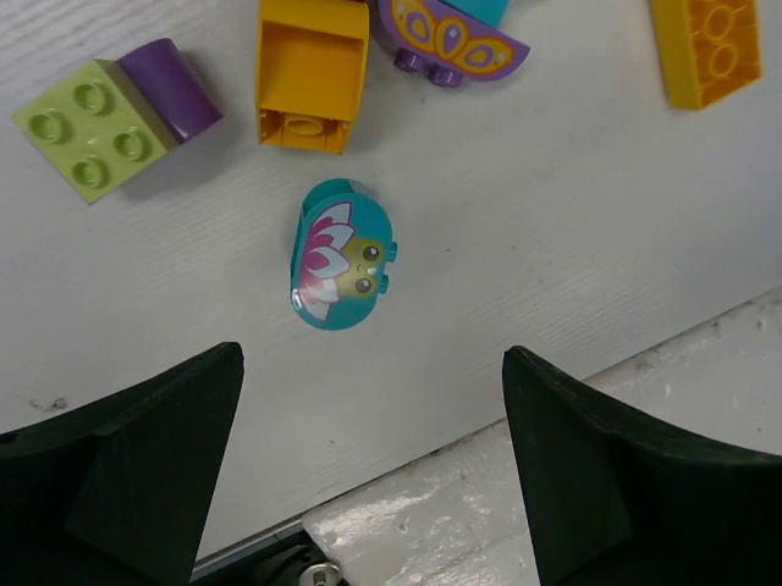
Taken left-right from the claw, the lime green brick located at (91, 125) is located 8.3 centimeters to the left.
The left/right displacement of the purple lego located at (155, 67) relative to the tool tip is 7.2 centimeters to the left.
In the gripper's forward direction, the gap from the tips to the lime green brick located at (91, 125) measures 4.8 centimeters.
